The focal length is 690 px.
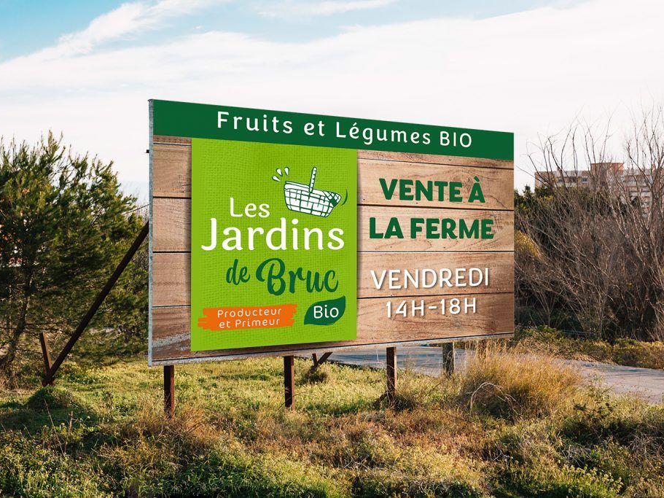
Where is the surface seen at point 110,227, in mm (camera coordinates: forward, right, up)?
(10693, -3423, 327)

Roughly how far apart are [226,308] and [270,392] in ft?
8.55

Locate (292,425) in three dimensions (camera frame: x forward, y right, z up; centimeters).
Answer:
(672, -38, -171)

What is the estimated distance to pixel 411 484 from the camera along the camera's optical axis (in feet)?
17.4

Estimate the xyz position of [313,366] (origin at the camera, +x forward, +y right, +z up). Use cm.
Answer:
(1031, -28, -175)

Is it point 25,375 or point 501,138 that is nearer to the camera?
point 501,138

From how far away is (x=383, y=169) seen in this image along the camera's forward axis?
299 inches

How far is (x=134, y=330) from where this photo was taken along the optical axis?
11005 mm

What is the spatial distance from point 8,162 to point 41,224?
123 centimetres

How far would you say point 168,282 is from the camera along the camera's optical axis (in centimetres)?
653

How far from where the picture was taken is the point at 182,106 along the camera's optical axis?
21.7ft

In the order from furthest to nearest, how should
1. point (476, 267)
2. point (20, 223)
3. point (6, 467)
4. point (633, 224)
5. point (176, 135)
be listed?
1. point (633, 224)
2. point (20, 223)
3. point (476, 267)
4. point (176, 135)
5. point (6, 467)

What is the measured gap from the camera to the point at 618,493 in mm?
5453

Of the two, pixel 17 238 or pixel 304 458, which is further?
pixel 17 238

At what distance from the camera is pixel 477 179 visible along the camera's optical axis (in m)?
8.26

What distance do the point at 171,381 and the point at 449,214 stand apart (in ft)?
11.9

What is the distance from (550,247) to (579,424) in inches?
471

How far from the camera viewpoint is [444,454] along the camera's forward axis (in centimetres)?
607

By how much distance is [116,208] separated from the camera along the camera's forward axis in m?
10.8

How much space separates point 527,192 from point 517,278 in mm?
5779

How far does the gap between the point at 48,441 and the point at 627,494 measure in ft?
16.0

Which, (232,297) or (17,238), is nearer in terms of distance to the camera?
(232,297)

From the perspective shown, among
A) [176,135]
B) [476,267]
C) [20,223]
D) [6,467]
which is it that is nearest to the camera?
[6,467]
